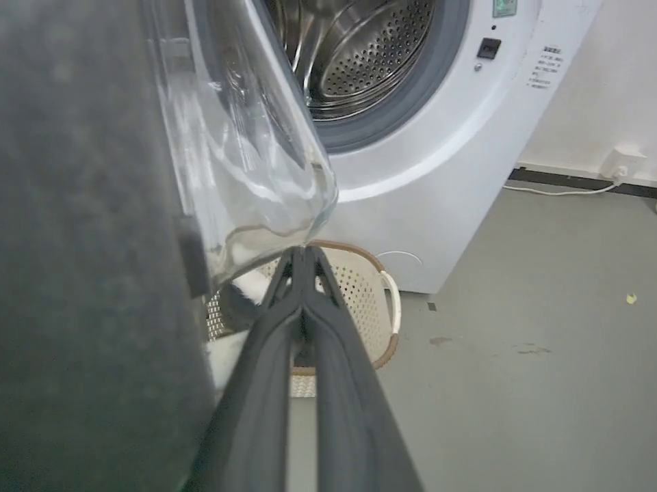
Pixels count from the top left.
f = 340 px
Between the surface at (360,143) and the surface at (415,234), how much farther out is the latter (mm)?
roughly 98 mm

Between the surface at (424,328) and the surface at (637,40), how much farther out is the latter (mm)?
roughly 135 mm

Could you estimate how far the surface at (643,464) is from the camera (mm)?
roughly 545 mm

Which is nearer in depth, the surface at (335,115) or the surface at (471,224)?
the surface at (335,115)

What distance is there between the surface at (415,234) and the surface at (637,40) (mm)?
roughly 843 mm

